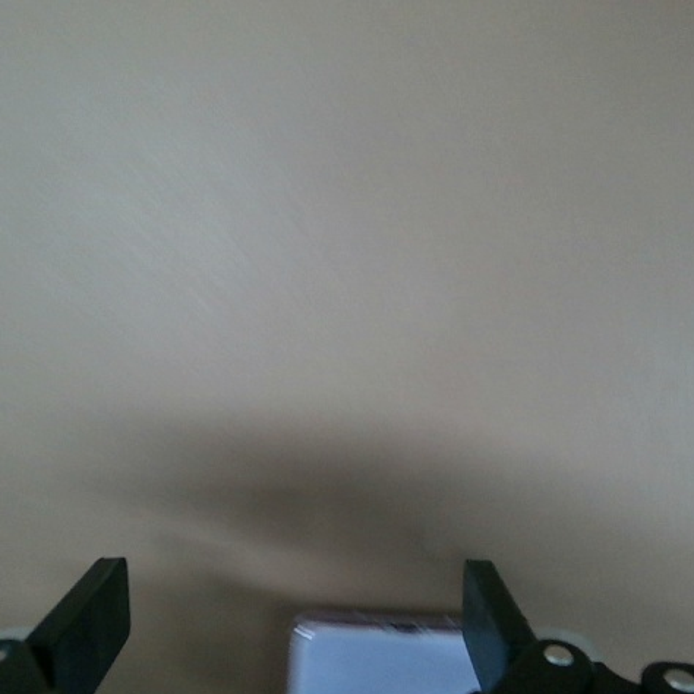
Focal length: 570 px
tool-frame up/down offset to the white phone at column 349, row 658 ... Down by 4 centimeters.
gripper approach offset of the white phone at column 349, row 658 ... 2 centimeters.
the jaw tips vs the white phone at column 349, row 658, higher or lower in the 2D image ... Higher.
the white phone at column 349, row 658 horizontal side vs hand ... Right.
